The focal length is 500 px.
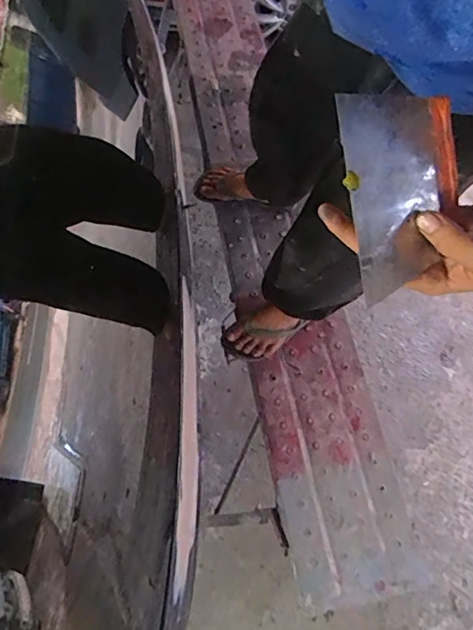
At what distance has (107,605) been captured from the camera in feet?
2.783

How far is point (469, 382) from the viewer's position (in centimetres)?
227.6

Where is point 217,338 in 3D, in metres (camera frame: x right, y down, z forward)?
(-0.084, 0.090, 2.143)

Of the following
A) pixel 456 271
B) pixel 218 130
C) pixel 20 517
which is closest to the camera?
pixel 456 271

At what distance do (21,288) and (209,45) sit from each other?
974 mm

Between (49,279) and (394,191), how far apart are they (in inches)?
32.45

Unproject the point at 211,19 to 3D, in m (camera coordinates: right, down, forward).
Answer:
(-0.079, -0.948, 1.500)

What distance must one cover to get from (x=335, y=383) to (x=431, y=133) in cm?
85.9

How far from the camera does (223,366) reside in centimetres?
212.3

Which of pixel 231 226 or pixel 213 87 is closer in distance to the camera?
pixel 231 226

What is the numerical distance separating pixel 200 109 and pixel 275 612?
5.575 ft

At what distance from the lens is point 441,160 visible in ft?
1.209

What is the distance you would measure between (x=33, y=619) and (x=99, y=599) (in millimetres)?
149

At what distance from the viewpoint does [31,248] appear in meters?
1.005

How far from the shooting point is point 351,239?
1.300 feet

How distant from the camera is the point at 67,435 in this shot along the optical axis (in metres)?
0.922

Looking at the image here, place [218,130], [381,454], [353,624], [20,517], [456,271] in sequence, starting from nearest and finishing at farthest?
1. [456,271]
2. [20,517]
3. [381,454]
4. [218,130]
5. [353,624]

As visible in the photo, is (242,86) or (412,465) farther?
(412,465)

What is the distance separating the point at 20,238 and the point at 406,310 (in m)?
1.829

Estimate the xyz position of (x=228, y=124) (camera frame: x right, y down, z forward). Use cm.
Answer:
(-2.3, -53.8, 135.9)

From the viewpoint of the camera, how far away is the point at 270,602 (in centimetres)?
192.1

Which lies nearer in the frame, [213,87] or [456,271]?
[456,271]

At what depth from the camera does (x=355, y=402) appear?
1.156 m
